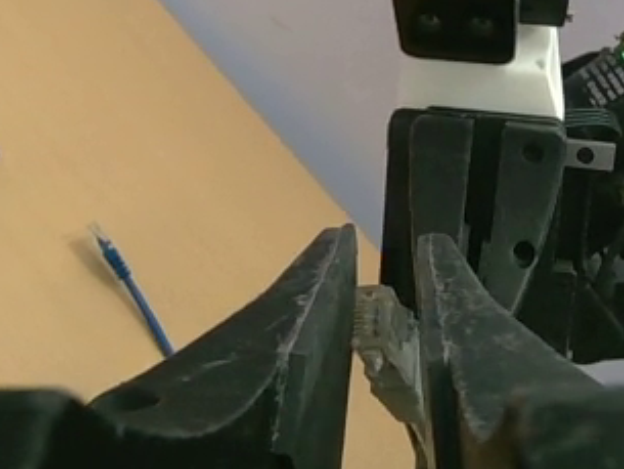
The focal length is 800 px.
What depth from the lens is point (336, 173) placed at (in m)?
0.912

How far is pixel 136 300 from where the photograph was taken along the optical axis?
0.580 meters

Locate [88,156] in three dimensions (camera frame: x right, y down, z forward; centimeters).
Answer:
(-17.2, -6.2, 64.9)

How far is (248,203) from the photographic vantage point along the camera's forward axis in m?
0.767

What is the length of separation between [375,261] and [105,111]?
0.322 meters

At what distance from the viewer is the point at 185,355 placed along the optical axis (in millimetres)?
93

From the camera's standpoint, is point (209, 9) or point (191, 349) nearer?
point (191, 349)

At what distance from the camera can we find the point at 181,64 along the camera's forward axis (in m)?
0.846

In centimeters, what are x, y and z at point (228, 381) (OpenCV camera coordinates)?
(-0.8, 1.4, 8.2)

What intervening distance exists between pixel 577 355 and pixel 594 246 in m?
0.052

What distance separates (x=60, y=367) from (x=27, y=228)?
0.343ft

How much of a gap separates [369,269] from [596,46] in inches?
12.78

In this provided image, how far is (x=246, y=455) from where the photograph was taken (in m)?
0.073

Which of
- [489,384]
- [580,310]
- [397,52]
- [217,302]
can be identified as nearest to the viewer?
[489,384]

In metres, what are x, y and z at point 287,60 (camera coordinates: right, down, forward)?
(-0.027, -0.195, 0.896)

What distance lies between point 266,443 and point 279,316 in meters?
0.024

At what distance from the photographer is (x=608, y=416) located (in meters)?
0.033

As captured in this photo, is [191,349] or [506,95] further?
[506,95]

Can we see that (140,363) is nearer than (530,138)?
No

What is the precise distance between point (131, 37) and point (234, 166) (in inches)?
6.59

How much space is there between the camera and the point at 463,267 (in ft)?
0.388

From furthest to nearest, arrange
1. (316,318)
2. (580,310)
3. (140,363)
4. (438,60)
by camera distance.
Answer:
(140,363)
(580,310)
(438,60)
(316,318)

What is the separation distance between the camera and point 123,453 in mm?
46
